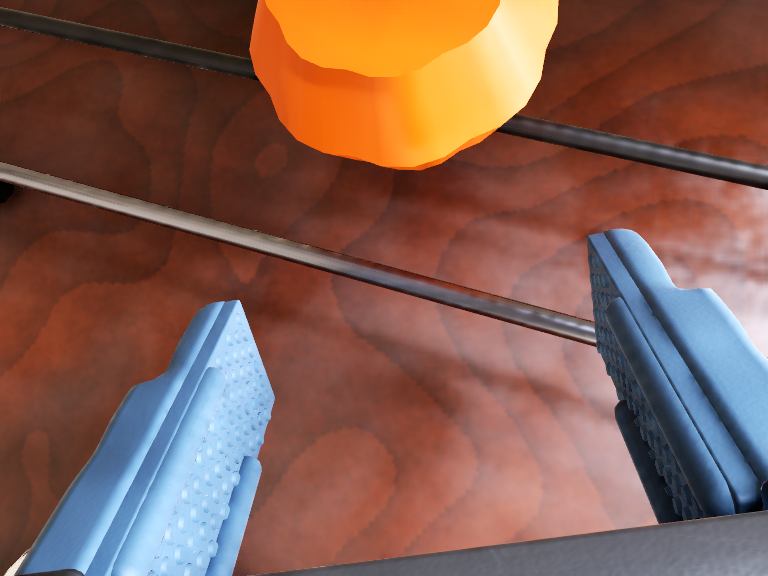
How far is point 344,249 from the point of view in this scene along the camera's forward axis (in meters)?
0.224

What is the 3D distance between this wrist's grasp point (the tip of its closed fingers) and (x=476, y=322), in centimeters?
6.2

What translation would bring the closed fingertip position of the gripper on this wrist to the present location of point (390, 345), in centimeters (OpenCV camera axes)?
(-0.6, 1.0, 6.1)

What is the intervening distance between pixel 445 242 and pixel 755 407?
139 millimetres

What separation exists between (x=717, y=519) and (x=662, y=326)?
0.049 metres

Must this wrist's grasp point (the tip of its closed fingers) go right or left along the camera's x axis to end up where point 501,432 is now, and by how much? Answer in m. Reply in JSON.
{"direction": "right", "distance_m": 0.027}

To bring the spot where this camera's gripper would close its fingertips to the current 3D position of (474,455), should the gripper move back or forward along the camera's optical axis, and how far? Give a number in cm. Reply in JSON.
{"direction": "forward", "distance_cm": 4.9}

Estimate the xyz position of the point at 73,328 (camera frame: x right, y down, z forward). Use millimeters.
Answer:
(-106, 14, 234)

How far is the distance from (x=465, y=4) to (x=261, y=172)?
0.114m

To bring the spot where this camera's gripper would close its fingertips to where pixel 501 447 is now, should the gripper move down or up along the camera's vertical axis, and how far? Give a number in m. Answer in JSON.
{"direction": "down", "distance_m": 0.039}

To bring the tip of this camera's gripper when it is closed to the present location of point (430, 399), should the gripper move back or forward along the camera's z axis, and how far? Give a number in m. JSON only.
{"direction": "forward", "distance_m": 0.055}

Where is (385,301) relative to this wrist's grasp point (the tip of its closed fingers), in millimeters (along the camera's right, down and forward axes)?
(-7, -3, 65)

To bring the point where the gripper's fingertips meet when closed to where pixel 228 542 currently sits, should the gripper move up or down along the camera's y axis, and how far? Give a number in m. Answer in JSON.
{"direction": "down", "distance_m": 0.037}

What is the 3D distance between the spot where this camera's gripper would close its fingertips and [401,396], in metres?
0.062

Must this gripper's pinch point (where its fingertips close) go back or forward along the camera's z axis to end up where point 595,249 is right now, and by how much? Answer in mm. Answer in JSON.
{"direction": "back", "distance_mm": 18}

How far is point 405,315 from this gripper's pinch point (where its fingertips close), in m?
0.062

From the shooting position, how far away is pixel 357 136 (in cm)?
15.5

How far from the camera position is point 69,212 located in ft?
0.805

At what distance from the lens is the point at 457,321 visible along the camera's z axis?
8.36 inches

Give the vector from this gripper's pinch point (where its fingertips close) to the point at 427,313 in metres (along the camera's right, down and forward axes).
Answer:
(0.006, 0.000, 0.061)
